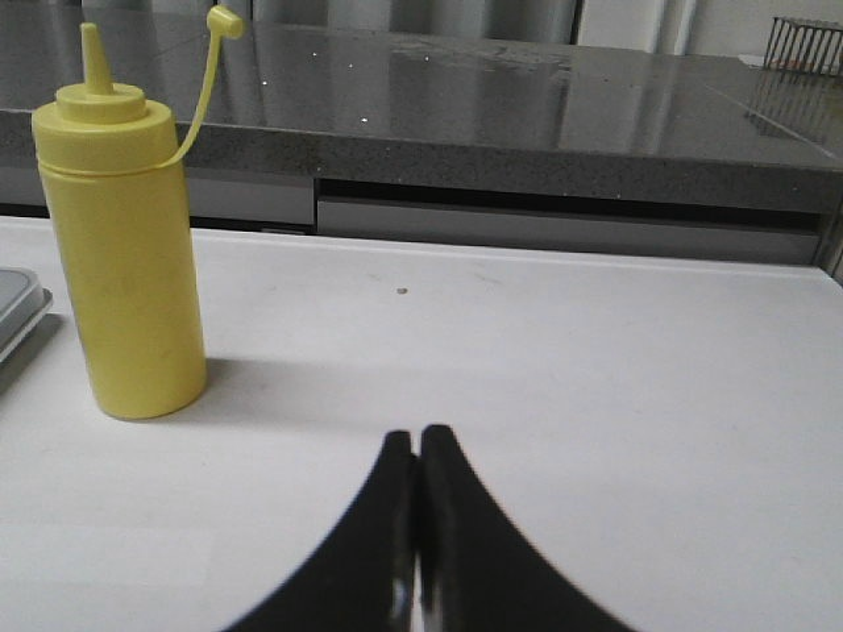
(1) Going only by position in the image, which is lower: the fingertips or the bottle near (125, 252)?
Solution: The fingertips are lower in the image.
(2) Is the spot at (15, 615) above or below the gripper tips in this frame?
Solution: In the frame, the spot at (15, 615) is below the gripper tips.
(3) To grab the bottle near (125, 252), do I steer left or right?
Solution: The answer is left.
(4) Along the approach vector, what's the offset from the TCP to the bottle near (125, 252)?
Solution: Around 202 mm forward.
